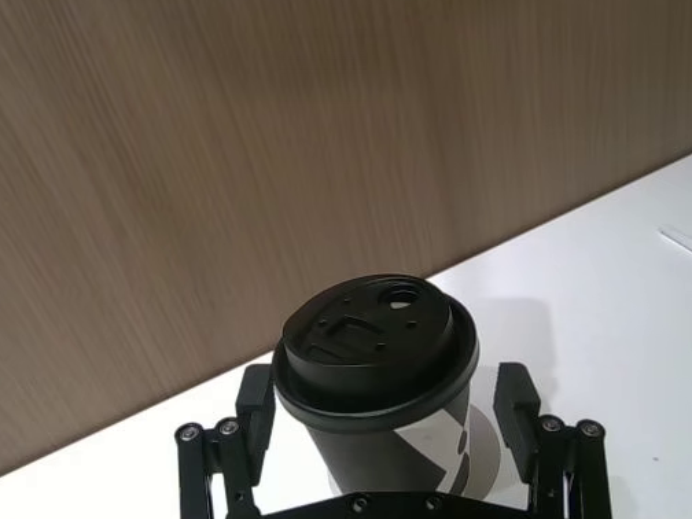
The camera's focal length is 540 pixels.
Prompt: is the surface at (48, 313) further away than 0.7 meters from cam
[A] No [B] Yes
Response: [A]

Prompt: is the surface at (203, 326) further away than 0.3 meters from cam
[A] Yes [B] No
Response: [A]

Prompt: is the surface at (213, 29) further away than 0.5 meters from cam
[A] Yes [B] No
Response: [B]

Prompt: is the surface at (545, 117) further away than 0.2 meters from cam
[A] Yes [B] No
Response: [A]

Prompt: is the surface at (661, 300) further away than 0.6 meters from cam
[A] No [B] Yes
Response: [A]

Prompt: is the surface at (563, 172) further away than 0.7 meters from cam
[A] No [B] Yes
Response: [A]

